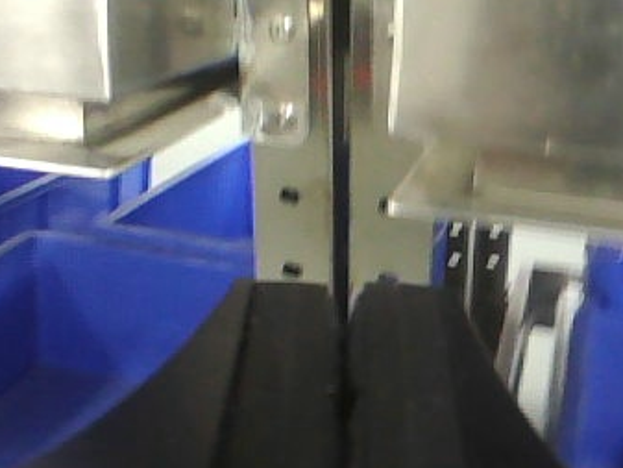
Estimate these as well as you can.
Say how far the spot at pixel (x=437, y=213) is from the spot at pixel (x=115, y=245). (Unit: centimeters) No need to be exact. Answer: roughly 68cm
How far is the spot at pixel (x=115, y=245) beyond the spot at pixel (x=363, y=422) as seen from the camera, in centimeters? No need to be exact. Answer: roughly 85cm
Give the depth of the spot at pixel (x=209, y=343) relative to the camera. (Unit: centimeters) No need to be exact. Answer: roughly 10cm
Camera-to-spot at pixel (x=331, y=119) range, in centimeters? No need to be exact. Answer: roughly 48cm
